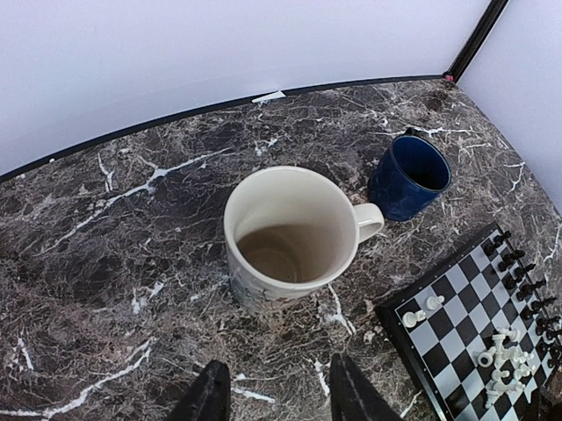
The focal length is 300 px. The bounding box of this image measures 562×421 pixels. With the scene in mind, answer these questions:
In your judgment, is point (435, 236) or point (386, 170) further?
point (435, 236)

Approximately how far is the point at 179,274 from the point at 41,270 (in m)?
0.172

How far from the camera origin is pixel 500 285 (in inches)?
13.47

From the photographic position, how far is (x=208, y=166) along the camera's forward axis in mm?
381

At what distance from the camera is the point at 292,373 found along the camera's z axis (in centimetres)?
27.2

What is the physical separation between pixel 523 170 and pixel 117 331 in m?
0.813

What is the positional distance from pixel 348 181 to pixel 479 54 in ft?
2.072

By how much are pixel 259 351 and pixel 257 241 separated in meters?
0.112

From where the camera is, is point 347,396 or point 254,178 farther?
point 254,178

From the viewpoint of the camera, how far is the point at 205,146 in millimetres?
396

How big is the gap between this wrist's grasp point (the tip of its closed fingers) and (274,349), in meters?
0.208

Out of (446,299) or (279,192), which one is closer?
(279,192)

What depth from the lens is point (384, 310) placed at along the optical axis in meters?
0.306

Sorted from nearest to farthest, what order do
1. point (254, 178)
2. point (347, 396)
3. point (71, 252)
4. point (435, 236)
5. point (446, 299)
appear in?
point (347, 396) < point (254, 178) < point (71, 252) < point (446, 299) < point (435, 236)

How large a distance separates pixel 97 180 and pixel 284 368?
317 mm

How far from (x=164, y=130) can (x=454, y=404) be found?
0.517 meters

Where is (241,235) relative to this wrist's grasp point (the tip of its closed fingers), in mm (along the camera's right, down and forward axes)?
(-31, -33, 168)

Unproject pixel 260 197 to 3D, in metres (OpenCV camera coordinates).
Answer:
(-0.010, -0.011, 0.236)

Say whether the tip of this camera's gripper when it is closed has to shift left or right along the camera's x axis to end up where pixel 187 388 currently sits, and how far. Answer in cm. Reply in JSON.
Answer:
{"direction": "left", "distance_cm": 8.5}

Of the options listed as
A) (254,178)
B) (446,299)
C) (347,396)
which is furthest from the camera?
(446,299)

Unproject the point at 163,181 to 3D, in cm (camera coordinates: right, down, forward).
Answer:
(-13.7, -3.8, 35.9)

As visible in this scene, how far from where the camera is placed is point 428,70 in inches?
25.65

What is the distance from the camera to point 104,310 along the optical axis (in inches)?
10.60

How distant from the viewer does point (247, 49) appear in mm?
398

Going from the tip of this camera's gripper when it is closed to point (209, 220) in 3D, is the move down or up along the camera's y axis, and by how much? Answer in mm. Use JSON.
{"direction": "up", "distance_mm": 44}

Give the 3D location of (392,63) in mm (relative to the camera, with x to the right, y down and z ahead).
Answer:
(260, -323, 569)

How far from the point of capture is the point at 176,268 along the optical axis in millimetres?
308
